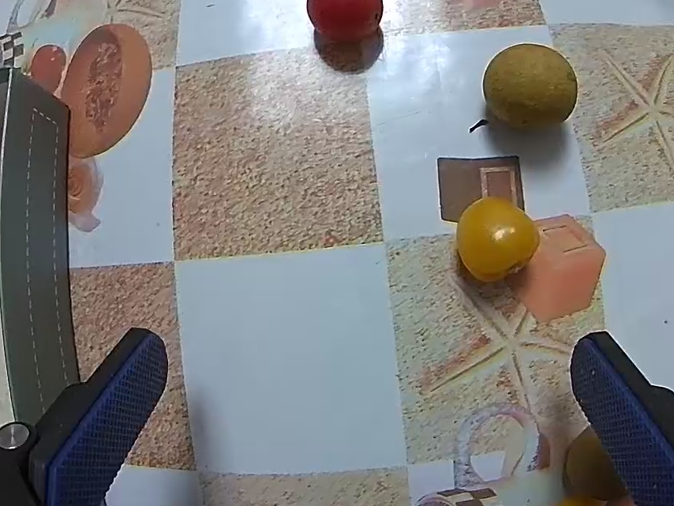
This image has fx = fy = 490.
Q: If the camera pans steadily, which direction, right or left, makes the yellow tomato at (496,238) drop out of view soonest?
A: Left
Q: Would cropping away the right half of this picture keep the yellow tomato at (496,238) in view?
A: No
